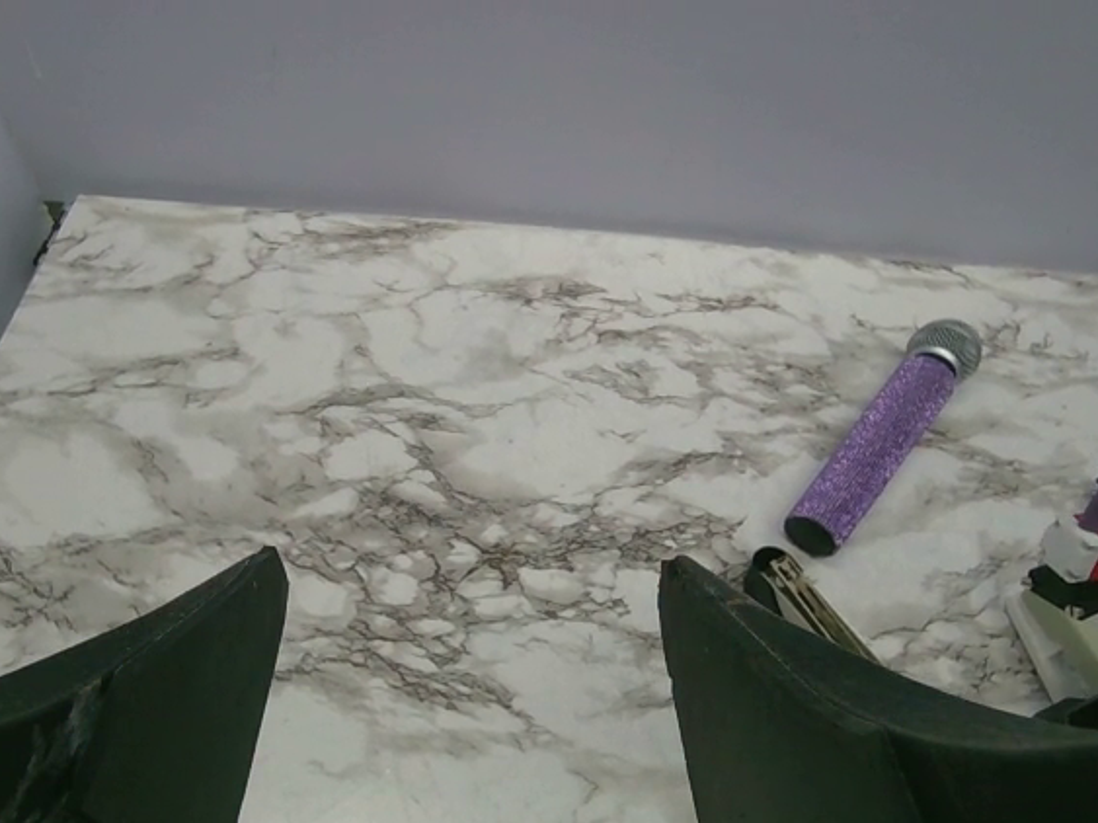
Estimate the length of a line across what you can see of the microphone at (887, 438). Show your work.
Physical size ≈ 3.8 cm
Edge pixels: (860, 418), (906, 453)
Apparent size = √((906 − 860)² + (453 − 418)²) = 58 px
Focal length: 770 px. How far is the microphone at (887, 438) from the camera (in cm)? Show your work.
Distance from the camera = focal length × physical size ÷ apparent size = 770 × 3.8 ÷ 58 = 50.4 cm
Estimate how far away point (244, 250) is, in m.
0.606
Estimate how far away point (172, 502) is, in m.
0.468
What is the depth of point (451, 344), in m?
0.566
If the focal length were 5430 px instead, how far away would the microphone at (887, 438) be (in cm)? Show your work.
Distance from the camera = focal length × physical size ÷ apparent size = 5430 × 3.8 ÷ 58 = 355.8 cm
